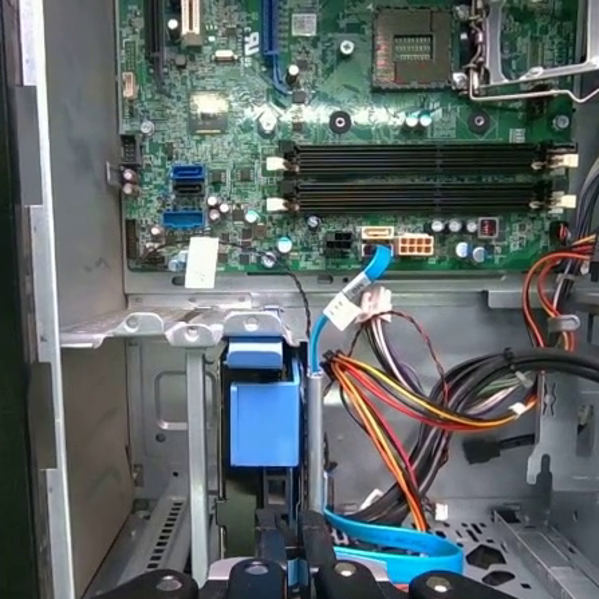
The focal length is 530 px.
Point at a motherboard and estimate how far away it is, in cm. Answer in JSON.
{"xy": [304, 133], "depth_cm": 28.8}
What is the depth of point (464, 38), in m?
0.279
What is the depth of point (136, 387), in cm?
32.2
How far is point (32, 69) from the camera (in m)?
0.143
